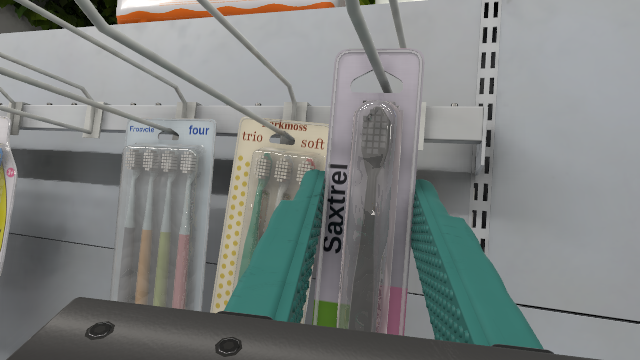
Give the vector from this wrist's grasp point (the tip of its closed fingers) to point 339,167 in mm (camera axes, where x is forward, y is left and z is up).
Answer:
(-14, 15, 15)

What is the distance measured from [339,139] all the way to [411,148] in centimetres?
3.5

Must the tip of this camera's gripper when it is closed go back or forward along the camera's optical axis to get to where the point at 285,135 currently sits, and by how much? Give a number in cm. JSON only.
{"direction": "forward", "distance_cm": 14.7}

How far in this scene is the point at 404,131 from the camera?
18.7cm

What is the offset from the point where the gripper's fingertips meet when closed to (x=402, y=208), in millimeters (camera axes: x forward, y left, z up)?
(-22, -15, -5)

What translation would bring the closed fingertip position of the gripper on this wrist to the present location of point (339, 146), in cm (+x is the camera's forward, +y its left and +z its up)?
(-1.3, 1.5, 2.5)

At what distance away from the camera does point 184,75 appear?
0.216m

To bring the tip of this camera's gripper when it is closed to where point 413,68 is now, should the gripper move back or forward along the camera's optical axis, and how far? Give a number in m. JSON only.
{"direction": "back", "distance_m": 0.019}

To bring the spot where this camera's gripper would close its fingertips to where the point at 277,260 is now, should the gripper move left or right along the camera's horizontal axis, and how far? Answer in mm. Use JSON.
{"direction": "left", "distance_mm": 37}

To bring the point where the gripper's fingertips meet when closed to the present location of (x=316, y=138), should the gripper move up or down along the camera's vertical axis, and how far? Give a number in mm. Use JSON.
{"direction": "up", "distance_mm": 45}

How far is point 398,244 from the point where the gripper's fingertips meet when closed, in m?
0.034

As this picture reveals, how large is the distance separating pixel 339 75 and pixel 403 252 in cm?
9.2

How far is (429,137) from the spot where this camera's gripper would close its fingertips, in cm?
15.5

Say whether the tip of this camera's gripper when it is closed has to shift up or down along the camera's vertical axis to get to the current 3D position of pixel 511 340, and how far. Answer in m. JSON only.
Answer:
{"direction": "down", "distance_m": 0.029}

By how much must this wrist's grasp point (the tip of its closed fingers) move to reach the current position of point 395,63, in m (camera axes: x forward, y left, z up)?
(-0.017, -0.012, 0.065)

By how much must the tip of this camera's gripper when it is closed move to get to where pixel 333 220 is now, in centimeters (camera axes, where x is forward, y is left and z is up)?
(-1.5, 1.8, -1.2)

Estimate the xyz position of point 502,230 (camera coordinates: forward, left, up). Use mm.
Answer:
(371, -173, -48)

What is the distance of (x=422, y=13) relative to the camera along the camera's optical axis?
1.378ft

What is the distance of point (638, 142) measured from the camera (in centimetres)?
34.6

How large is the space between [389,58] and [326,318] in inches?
5.12
